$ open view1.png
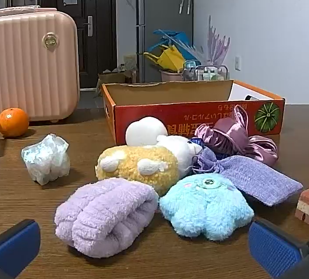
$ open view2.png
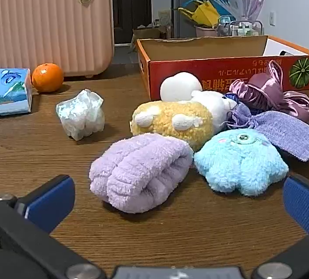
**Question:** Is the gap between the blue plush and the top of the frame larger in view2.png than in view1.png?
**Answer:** no

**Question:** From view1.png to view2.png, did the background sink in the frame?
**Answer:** no

